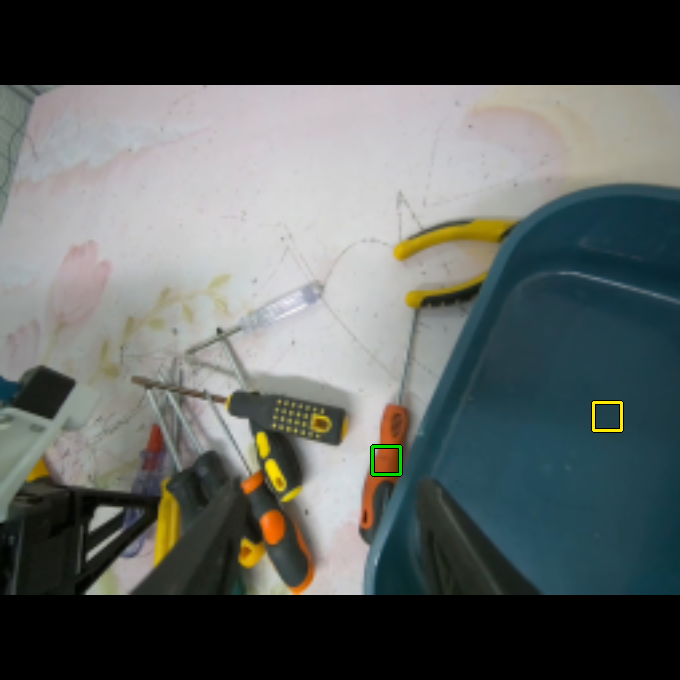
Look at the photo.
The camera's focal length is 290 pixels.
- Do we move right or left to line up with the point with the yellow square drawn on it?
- Right.
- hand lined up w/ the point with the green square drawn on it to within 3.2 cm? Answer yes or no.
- No.
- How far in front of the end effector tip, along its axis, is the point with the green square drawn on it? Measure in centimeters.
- 7.5 cm.
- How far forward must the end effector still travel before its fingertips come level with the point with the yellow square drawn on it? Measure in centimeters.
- 7.1 cm.
